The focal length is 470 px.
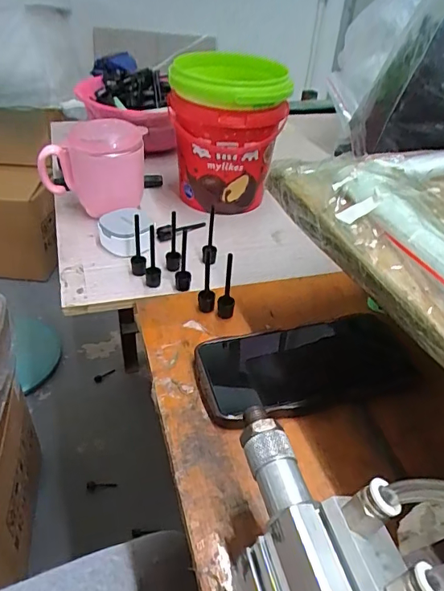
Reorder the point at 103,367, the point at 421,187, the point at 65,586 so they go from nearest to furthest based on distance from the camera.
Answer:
the point at 421,187 → the point at 65,586 → the point at 103,367

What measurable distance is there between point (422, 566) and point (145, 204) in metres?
0.45

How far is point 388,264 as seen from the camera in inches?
10.13

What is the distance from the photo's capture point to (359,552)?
17.8 centimetres

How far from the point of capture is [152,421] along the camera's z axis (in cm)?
113.2

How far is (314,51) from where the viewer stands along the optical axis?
67.83 inches

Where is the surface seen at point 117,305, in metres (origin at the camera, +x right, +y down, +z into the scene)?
(-0.097, 0.009, 0.433)

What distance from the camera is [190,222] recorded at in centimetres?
53.6

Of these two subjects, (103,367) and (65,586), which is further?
(103,367)

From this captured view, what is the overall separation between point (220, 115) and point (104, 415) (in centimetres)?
89.8

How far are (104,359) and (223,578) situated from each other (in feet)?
3.65

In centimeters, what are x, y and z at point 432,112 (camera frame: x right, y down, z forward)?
(18.5, -16.2, 41.4)

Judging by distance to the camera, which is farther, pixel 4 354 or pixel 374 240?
pixel 4 354

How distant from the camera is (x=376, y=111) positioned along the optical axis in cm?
46.0

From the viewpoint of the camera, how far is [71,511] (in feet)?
3.29

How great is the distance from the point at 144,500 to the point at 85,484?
0.466 ft

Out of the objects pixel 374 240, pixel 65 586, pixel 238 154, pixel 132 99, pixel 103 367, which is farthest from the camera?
pixel 103 367

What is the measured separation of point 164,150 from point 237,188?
0.19 meters

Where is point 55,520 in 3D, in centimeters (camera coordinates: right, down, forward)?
(-35.1, 47.4, 98.8)

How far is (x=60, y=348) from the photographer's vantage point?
1337 mm

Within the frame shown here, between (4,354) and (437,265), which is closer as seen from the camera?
(437,265)

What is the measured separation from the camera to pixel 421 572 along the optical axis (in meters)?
0.16

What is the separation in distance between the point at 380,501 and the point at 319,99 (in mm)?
955
